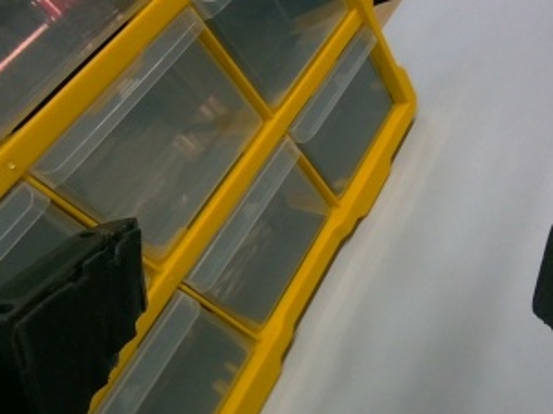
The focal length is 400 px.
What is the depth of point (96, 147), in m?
0.191
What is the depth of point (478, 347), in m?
0.225
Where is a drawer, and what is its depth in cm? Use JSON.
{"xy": [136, 163], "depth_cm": 20.8}
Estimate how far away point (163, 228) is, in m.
0.223
